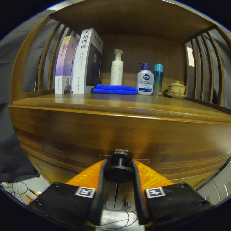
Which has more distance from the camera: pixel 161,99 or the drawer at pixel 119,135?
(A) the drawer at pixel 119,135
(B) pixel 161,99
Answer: B
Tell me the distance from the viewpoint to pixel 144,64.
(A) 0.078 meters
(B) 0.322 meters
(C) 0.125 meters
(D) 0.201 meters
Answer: B
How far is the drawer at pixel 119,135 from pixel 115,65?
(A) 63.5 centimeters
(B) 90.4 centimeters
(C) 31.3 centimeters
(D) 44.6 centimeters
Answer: C
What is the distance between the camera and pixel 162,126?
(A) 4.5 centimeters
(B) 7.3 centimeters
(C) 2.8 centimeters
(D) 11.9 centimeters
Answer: D
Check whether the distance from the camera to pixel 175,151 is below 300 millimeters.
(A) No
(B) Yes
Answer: B
